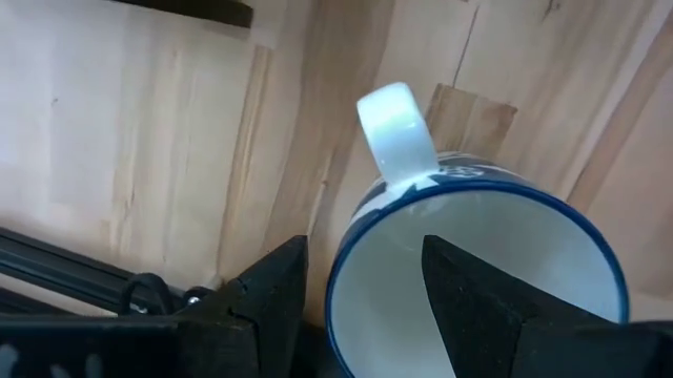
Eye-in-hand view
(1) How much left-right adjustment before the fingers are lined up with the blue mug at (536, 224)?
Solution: 54 mm right
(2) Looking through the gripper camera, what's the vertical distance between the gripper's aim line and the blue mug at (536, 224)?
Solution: 8 mm up
